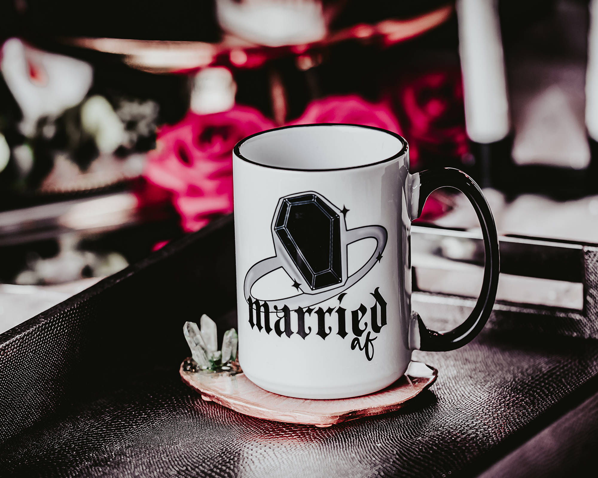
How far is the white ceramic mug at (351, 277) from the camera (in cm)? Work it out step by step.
Edge pixels: (346, 123), (346, 398)
True size ≈ 13.3 cm
Size in the image = 398 - 123 = 275 px
Focal length ≈ 1630 px
Depth = focal length × true size / size in the image = 1630 × 13.3 / 275 = 78.8 cm
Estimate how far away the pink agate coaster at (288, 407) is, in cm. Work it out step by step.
Edge pixels: (179, 371), (438, 376)
True size ≈ 12.8 cm
Size in the image = √((438 - 179)² + (376 - 371)²) = 259 px
Depth = focal length × true size / size in the image = 1630 × 12.8 / 259 = 80.6 cm
